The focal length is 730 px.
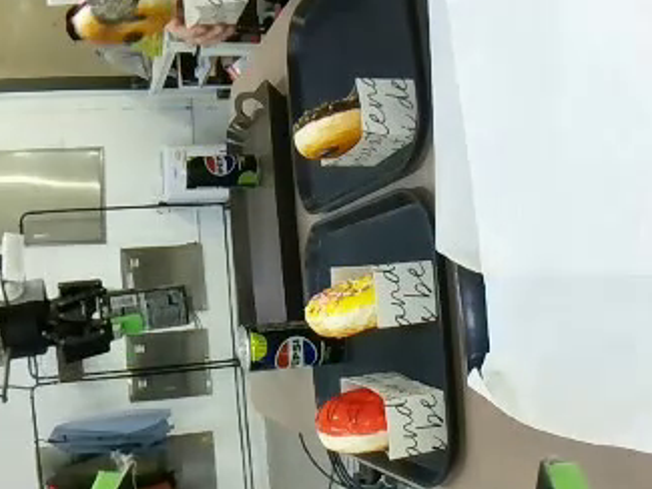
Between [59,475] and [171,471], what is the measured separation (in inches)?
25.20

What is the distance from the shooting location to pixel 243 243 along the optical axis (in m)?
1.208

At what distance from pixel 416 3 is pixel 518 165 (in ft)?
0.739

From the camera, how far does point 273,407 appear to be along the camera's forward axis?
3.631 feet

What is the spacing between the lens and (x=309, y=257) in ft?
2.975

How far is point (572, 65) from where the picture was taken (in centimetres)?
40.5

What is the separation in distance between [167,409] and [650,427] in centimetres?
380.9

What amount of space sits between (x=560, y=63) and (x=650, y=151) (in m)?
0.090

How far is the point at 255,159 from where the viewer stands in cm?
111.3

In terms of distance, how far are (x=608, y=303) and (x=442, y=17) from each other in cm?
25.7

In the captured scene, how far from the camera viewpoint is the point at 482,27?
0.482 meters

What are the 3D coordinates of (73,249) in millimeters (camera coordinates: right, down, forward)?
(-1383, 21, 3816)

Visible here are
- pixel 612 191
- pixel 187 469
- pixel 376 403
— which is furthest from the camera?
pixel 187 469

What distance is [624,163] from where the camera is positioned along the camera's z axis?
37.3 cm

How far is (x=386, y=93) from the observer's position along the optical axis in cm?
61.9

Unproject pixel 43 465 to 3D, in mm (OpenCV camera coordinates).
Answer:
(-1573, 1224, 3698)

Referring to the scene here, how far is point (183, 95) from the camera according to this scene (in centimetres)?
406.4

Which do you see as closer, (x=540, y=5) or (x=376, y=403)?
(x=540, y=5)

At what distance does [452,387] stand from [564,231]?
21.0 centimetres

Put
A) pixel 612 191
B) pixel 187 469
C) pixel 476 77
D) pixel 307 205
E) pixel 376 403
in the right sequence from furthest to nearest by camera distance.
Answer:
pixel 187 469
pixel 307 205
pixel 376 403
pixel 476 77
pixel 612 191

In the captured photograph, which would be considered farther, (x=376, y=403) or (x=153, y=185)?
(x=153, y=185)

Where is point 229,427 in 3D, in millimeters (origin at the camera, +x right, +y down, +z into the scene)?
(-547, 1041, 4012)

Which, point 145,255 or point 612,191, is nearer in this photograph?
point 612,191
